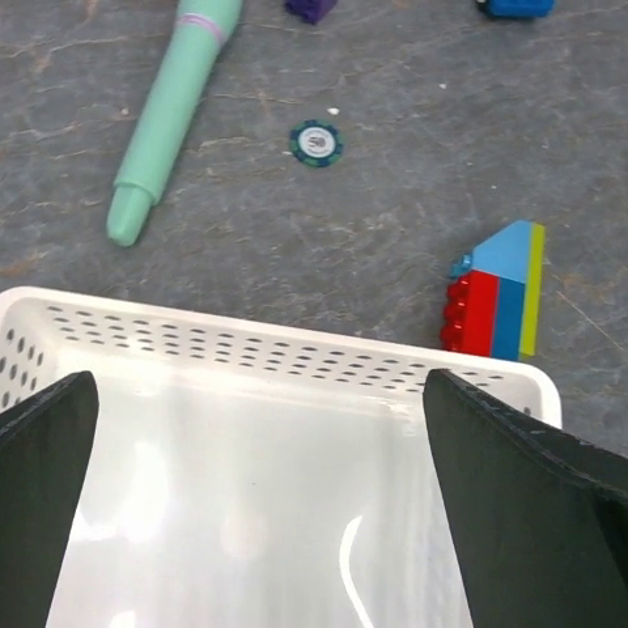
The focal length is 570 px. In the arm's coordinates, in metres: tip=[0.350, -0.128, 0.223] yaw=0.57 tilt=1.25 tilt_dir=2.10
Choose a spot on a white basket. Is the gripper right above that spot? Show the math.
White basket: pixel (254, 347)
Spot straight below the gripper: (223, 468)
Error right in the picture ~ 0.012 m
Error up in the picture ~ 0.058 m
Picture right, in the arm's axes = (cos(yaw), sin(yaw)) = (cos(0.57), sin(0.57)) = (0.842, 0.540)
Picture up, in the arm's axes = (-sin(yaw), cos(yaw)) = (-0.540, 0.842)
Move = error right * picture right + error up * picture up = 0.012 * (0.842, 0.540) + 0.058 * (-0.540, 0.842) = (-0.021, 0.055) m
New position = tip + move = (0.350, -0.128) + (-0.021, 0.055) = (0.329, -0.073) m
Distance to move = sqrt((-0.021)**2 + 0.055**2) = 0.059 m
Lined up (within 0.02 m)? 0.059 >= 0.02, so no
